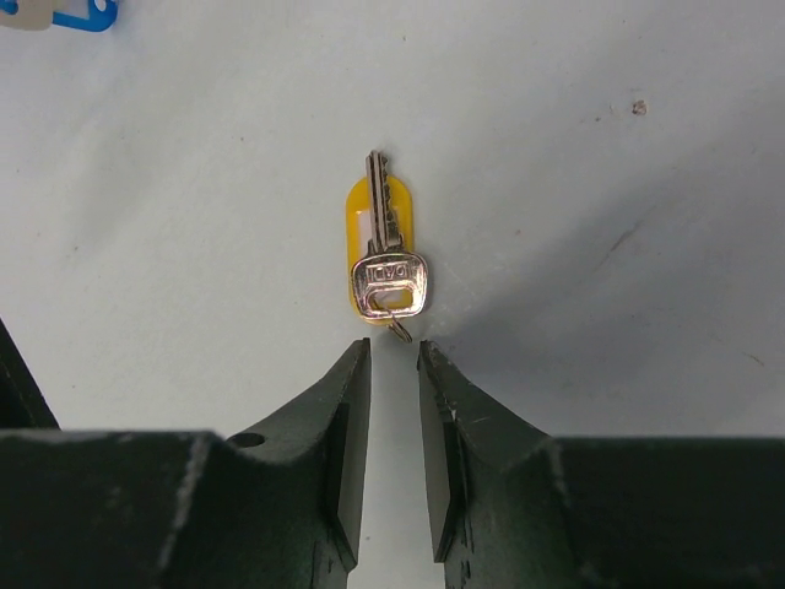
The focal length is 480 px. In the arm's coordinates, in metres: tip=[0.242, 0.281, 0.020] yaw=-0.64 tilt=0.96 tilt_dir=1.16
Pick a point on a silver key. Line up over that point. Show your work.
Silver key: pixel (390, 269)
Spot straight below the gripper: (399, 350)
Offset right in the picture ≈ -0.001 m
Offset up in the picture ≈ 0.026 m
Picture right, in the arm's axes = (cos(yaw), sin(yaw)) = (cos(-0.64), sin(-0.64)) = (0.802, -0.597)
Picture up, in the arm's axes = (-sin(yaw), cos(yaw)) = (0.597, 0.802)
Move = offset right · picture right + offset up · picture up = -0.001 · (0.802, -0.597) + 0.026 · (0.597, 0.802) = (0.015, 0.021) m
Goal = tip + move = (0.242, 0.281) + (0.015, 0.021) = (0.257, 0.302) m
Length of the move = √(0.015² + 0.021²) = 0.026 m
Lined up before the move (within 0.02 m)? 0.026 ≥ 0.02, so no
